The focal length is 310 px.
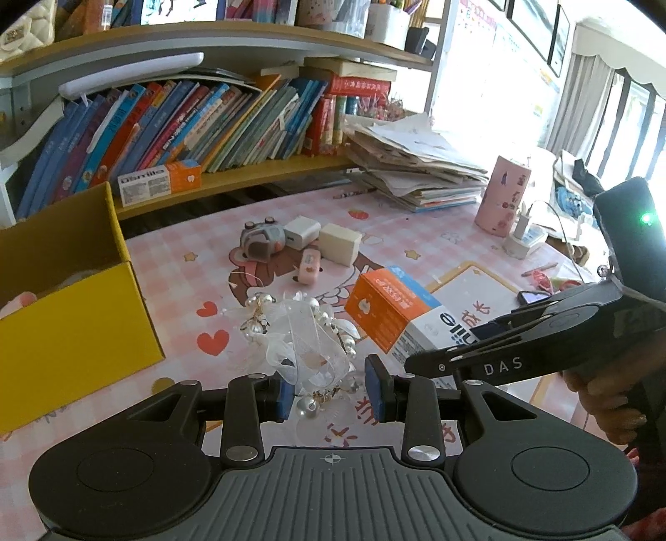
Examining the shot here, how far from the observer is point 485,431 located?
0.06 m

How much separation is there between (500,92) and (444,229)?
171.3cm

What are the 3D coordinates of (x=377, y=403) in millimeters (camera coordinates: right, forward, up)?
(15, 100, -40)

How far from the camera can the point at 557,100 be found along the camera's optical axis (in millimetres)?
2185

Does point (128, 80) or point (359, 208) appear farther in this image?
point (359, 208)

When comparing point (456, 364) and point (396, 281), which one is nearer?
point (456, 364)

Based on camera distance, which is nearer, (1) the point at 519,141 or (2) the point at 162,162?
(2) the point at 162,162

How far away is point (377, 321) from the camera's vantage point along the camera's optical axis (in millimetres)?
244

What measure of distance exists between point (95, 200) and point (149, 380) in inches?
9.64

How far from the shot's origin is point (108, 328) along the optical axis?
20.4 centimetres

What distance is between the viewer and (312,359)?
13.8 centimetres

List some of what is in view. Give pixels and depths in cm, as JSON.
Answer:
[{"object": "pearl-and-ribbon headpiece", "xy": [308, 346], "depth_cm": 14.1}]

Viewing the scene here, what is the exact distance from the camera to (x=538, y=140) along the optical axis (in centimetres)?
237.2

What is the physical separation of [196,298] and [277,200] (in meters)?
0.29

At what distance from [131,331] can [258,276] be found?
0.19m

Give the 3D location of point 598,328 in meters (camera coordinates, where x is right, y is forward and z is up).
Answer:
(0.124, 0.105, -0.020)

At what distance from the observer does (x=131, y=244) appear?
40.2 centimetres

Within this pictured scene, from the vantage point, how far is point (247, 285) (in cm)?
37.1
